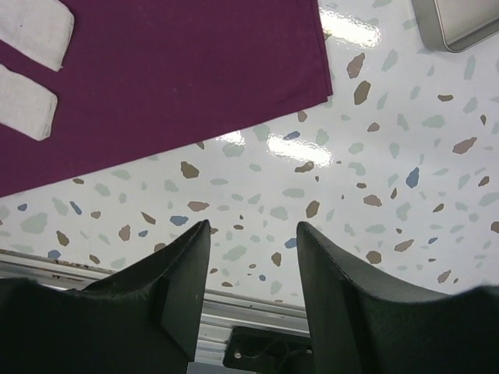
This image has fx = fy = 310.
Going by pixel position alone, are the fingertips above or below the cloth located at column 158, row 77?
Below.
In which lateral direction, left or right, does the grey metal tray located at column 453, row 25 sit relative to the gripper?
Right.
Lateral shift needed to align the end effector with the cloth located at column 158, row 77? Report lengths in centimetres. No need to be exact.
Left by 8 centimetres.
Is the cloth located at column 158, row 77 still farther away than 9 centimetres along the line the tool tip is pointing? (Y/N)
Y.
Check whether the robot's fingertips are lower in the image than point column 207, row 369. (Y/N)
N.
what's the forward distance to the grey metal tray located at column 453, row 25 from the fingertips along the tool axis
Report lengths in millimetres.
About 175 millimetres.
